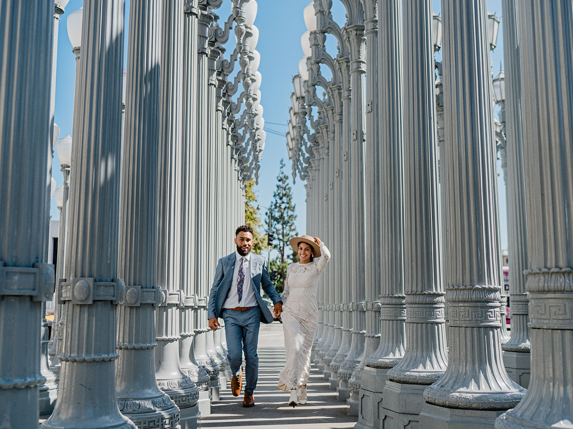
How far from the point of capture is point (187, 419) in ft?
23.2

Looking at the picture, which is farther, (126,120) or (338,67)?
(338,67)

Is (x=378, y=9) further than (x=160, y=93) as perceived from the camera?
Yes

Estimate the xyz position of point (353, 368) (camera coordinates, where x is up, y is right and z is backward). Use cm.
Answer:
(-278, 121, -1086)

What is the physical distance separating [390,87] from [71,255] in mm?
5329

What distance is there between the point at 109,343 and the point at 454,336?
122 inches

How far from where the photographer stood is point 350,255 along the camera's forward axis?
14.2 meters

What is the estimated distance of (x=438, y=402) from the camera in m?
5.45

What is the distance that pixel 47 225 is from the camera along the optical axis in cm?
414

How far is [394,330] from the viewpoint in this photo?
798cm

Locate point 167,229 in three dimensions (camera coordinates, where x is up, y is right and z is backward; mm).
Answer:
(-192, -1498, -7542)

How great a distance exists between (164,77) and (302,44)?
1125 centimetres

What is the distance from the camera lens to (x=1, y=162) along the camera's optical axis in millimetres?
3471

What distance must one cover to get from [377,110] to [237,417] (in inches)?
202

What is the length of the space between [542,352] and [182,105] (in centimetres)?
591

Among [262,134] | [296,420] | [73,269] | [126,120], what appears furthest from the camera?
[262,134]

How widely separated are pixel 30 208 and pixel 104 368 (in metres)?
1.86

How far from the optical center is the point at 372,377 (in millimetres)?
7764

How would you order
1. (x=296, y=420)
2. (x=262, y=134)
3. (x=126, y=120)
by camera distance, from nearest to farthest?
(x=126, y=120)
(x=296, y=420)
(x=262, y=134)

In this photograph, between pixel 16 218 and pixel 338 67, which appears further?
pixel 338 67

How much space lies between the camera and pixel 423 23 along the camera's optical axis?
724cm

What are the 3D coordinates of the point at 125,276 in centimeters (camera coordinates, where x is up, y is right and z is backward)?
(-64, -167, -620)

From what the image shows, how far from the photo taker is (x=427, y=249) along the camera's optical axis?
692cm
